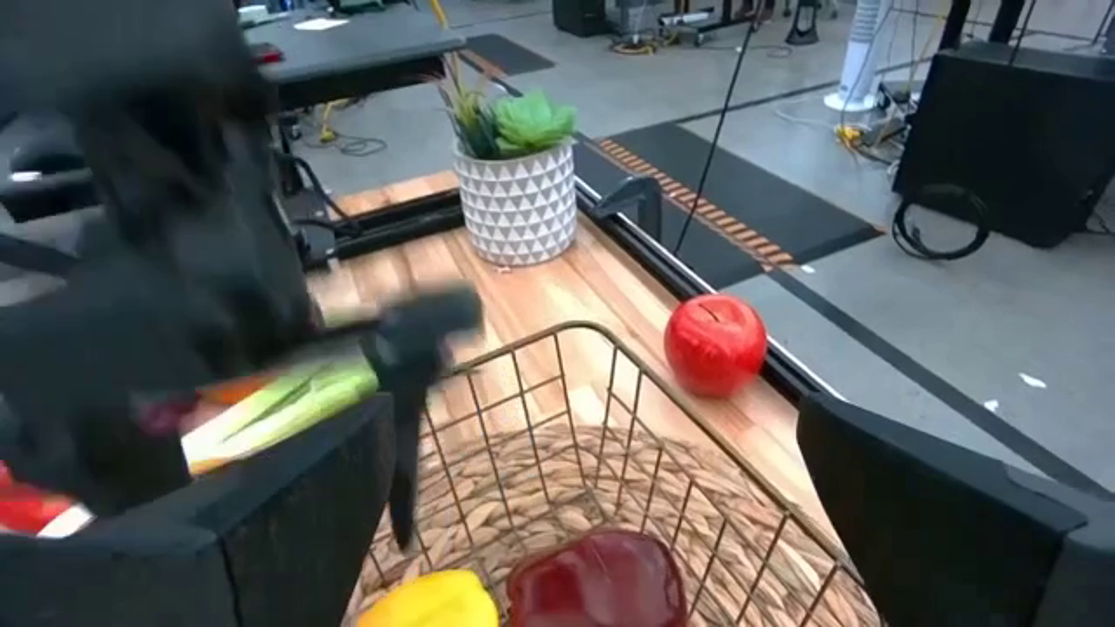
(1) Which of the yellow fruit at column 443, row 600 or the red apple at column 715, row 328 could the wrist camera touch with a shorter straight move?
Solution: the yellow fruit
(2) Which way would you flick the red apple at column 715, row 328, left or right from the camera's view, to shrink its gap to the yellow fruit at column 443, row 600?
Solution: left
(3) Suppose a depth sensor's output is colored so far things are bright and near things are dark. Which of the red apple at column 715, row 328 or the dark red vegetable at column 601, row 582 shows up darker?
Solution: the dark red vegetable
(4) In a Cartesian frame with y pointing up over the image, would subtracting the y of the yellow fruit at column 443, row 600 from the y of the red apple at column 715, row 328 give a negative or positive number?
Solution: positive
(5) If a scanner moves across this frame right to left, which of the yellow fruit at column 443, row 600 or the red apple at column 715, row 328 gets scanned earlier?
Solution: the red apple
